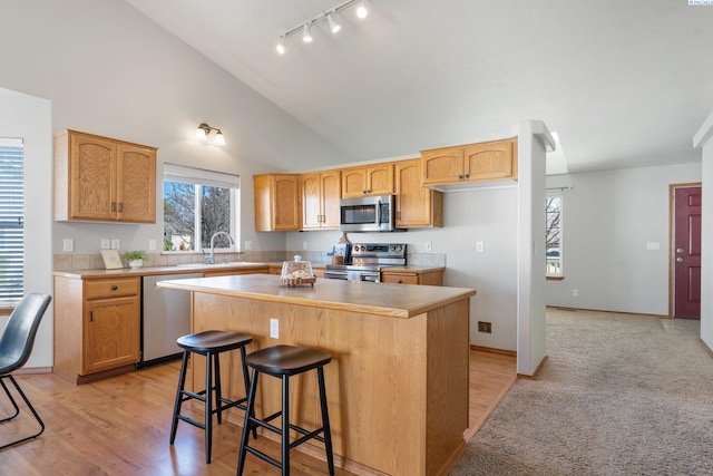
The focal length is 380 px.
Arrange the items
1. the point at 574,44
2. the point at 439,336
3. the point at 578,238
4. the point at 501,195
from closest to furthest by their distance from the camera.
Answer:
the point at 439,336 → the point at 574,44 → the point at 501,195 → the point at 578,238

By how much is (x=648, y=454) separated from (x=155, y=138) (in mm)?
4909

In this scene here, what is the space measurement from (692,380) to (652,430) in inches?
51.9

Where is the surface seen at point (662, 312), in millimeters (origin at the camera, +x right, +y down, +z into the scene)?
(4666, 1139, 5836)

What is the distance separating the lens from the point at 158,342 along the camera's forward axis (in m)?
3.62

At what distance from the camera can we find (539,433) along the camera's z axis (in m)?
2.33

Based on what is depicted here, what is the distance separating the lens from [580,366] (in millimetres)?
3621

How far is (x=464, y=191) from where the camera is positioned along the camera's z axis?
4168 millimetres

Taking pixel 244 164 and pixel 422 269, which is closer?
pixel 422 269

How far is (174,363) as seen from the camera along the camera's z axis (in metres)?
3.72

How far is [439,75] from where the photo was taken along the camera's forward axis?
4.09 meters

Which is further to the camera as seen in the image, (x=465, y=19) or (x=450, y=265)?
(x=450, y=265)

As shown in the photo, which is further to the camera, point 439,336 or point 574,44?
point 574,44

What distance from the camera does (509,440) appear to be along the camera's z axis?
2.24 meters

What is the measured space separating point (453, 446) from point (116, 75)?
14.5 ft

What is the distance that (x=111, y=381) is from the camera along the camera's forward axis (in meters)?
3.22

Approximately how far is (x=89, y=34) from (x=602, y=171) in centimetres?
707

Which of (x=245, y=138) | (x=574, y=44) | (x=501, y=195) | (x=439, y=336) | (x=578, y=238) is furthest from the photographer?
(x=578, y=238)

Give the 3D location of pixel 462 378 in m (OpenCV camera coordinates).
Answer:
(0.59, 0.78, 2.12)

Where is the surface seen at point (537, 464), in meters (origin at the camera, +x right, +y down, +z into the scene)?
(0.95, 1.18, 2.00)

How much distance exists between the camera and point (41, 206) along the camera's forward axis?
11.4ft

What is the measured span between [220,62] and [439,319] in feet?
14.5

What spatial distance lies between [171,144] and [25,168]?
133cm
